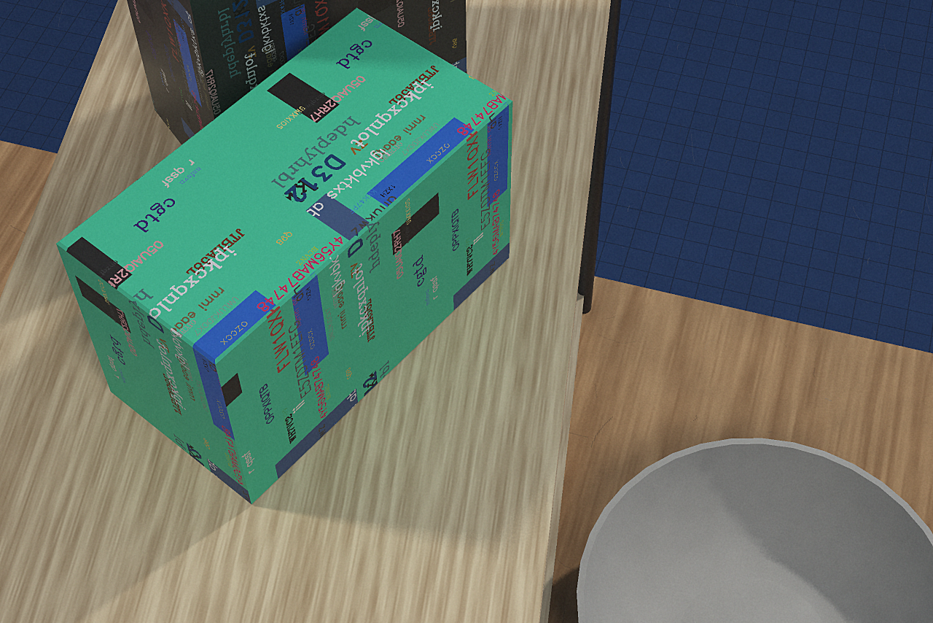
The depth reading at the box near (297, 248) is 40.7 centimetres.
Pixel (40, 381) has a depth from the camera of 47.3 centimetres.
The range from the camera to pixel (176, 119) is 51.8 centimetres.
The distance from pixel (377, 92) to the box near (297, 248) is 6.2 centimetres.
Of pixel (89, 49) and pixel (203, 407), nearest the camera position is pixel (203, 407).
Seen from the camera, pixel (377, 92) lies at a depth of 44.1 centimetres.
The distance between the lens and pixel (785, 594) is 67.2 centimetres.
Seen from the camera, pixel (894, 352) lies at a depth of 75.3 centimetres.
